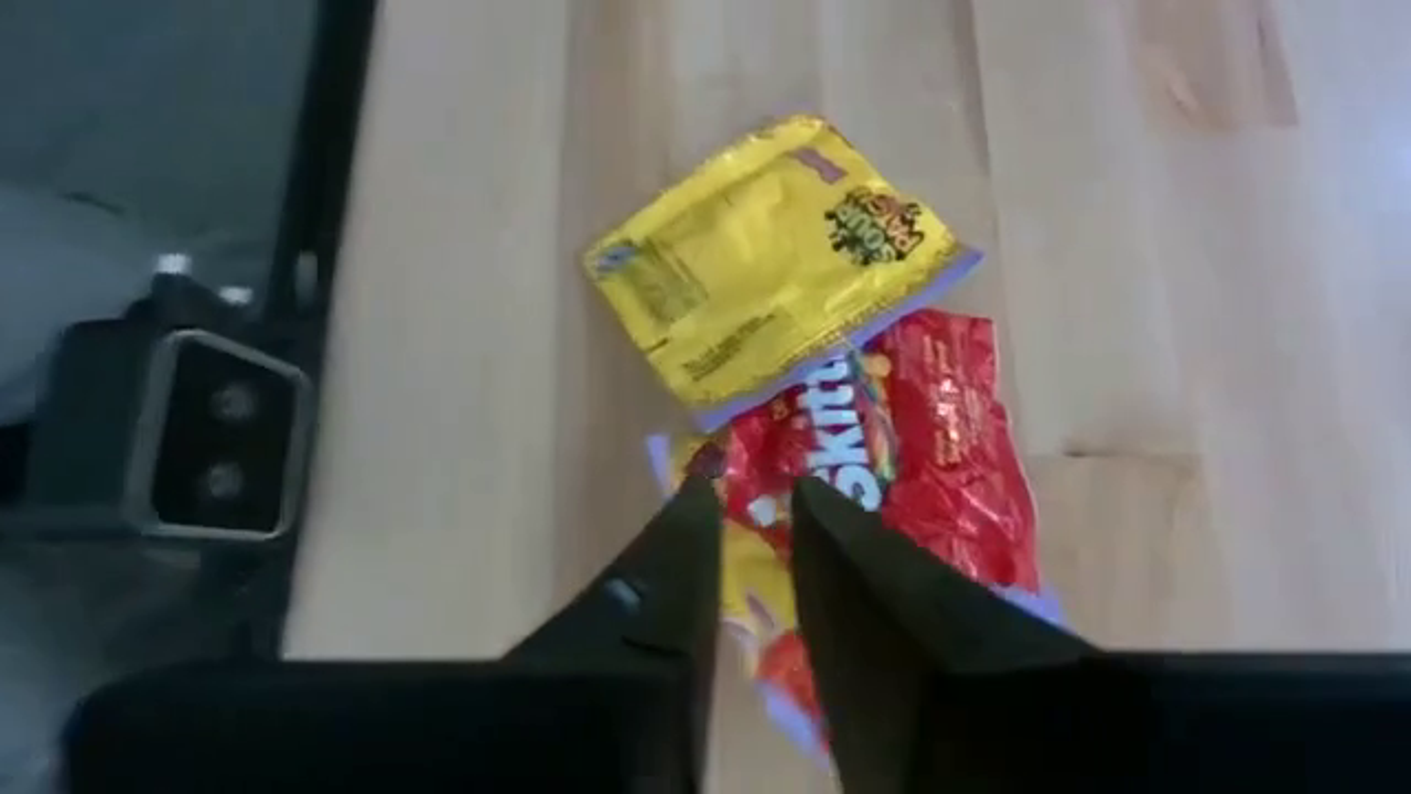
**Question:** What's the minimum gripper opening that fits around the yellow packet at x=781, y=254?
**Answer:** 78 millimeters

